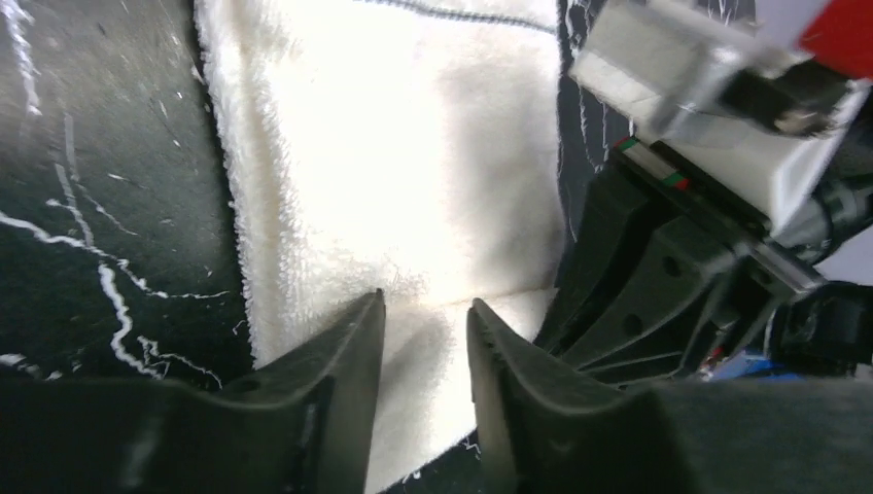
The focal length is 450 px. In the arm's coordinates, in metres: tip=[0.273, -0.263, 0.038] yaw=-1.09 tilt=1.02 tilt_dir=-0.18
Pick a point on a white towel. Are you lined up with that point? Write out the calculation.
White towel: pixel (386, 112)
Going straight down, the gripper lands at: (405, 302)
Error right in the picture ≈ -0.007 m
Error up in the picture ≈ 0.063 m
Picture right, in the arm's axes = (cos(yaw), sin(yaw)) = (cos(-1.09), sin(-1.09)) = (0.462, -0.887)
Picture up, in the arm's axes = (-sin(yaw), cos(yaw)) = (0.887, 0.462)
Move = error right × picture right + error up × picture up = -0.007 × (0.462, -0.887) + 0.063 × (0.887, 0.462) = (0.053, 0.035) m
New position = tip + move = (0.273, -0.263) + (0.053, 0.035) = (0.326, -0.228) m
Distance to move = √(0.053² + 0.035²) = 0.064 m
Lined up (within 0.02 m)? 0.064 ≥ 0.02, so no
